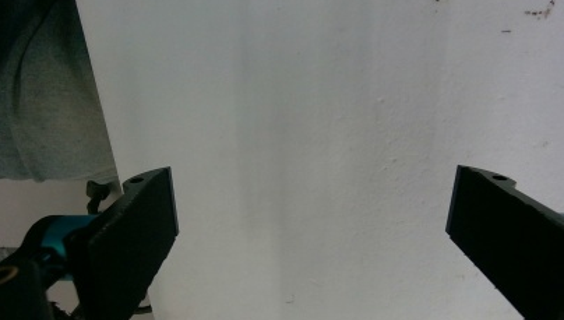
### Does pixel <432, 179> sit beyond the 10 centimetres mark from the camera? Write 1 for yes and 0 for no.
1

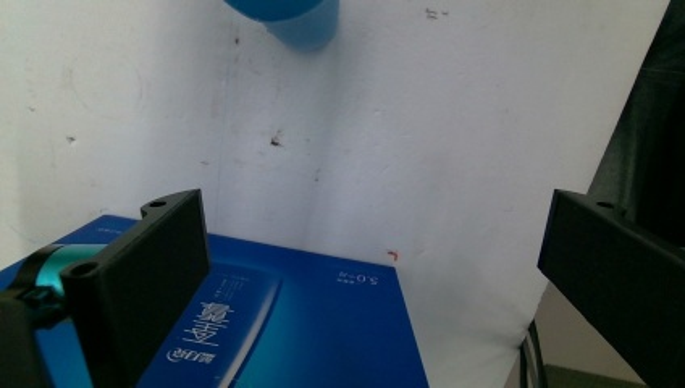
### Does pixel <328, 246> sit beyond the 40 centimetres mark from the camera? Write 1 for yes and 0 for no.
0

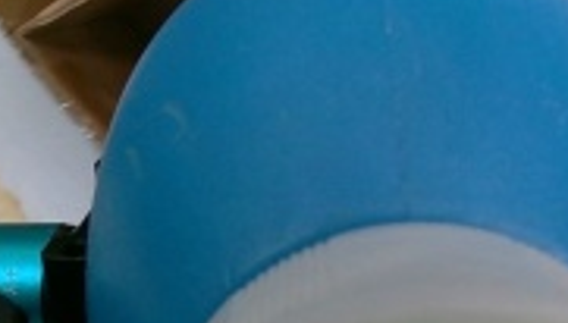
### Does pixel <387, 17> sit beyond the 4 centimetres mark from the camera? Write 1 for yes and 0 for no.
1

